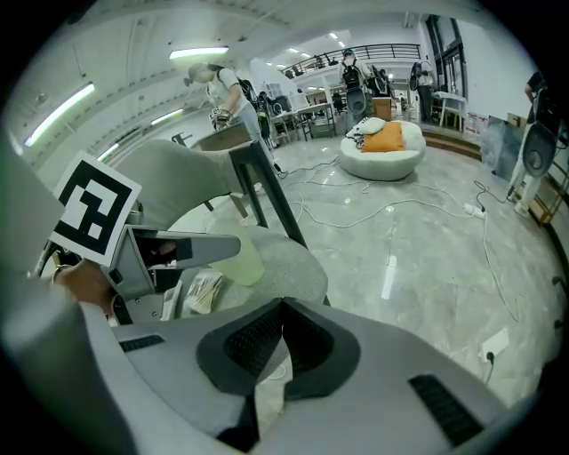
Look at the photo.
Prompt: What's the spatial distance between the spot at pixel <333, 268> and the packet @ <206, 290>? (Unit: m)
Response: roughly 0.600 metres

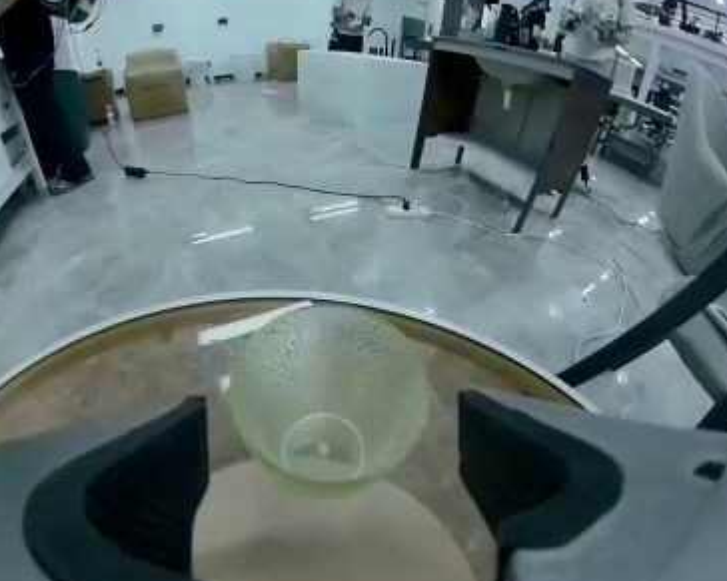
Prompt: What's the spatial distance between the spot at pixel <254, 170> and the spot at pixel <502, 236>? (Unit: m)
Response: roughly 1.308 metres

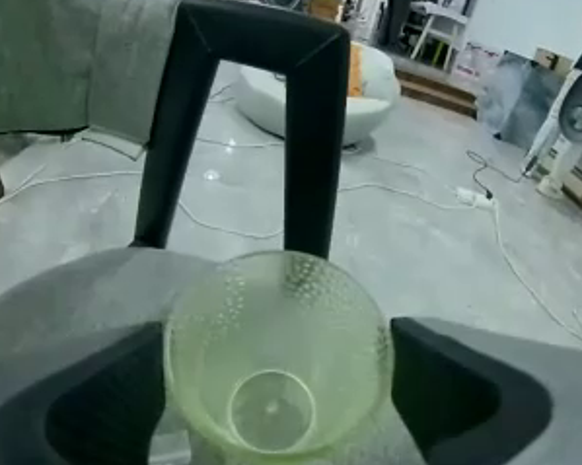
Prompt: What's the spatial distance between the spot at pixel <431, 189> and the spot at pixel <24, 72>? (Unit: m)
Response: roughly 1.513 metres

